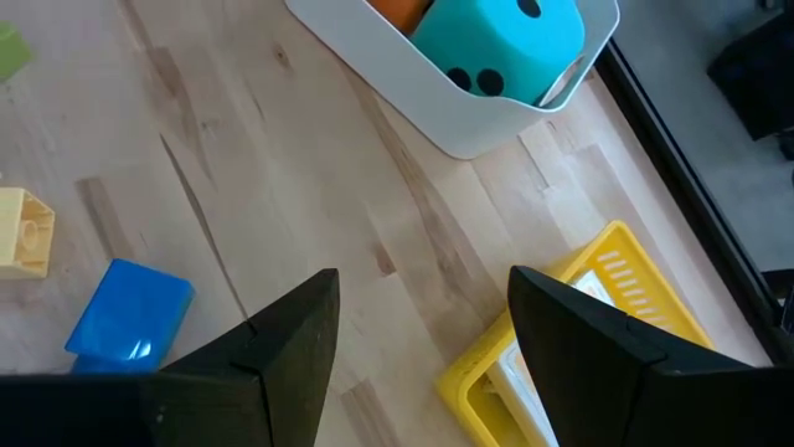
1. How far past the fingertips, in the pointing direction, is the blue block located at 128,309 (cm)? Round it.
4
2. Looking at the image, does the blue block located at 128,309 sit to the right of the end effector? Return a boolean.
false
